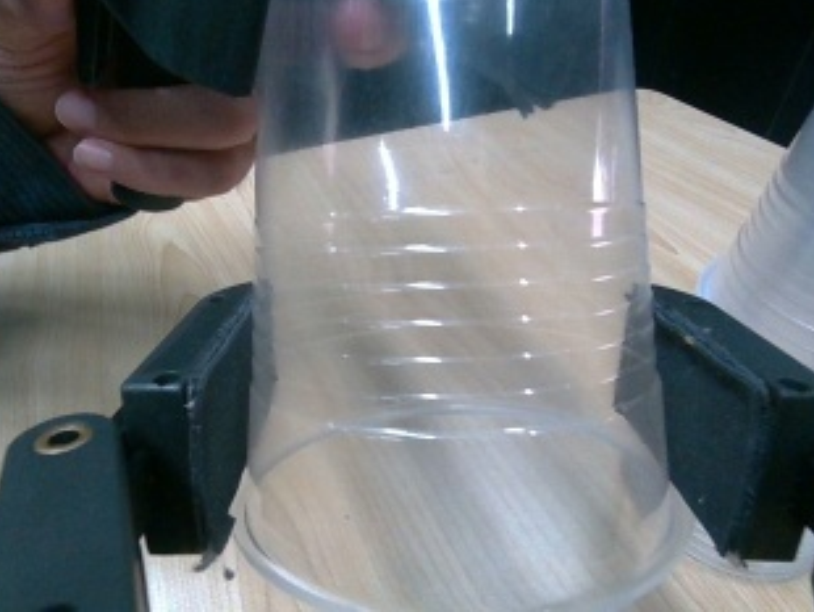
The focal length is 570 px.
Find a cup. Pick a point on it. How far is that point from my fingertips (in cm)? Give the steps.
Where the fingertips would meet: pixel (435, 329), depth ≈ 11.2 cm
Cup: pixel (458, 487), depth ≈ 7.5 cm
Forward = object depth - fingertip depth = 7.5 - 11.2 = -3.7 cm
Right of the fingertips ≈ 0.0 cm
Down from the fingertips ≈ 1.9 cm
Distance = √(forward² + right² + down²) = √((-3.7)² + 0.0² + 1.9²) = 4.2 cm
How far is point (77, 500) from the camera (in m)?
0.06
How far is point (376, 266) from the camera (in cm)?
7.6
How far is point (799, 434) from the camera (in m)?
0.07
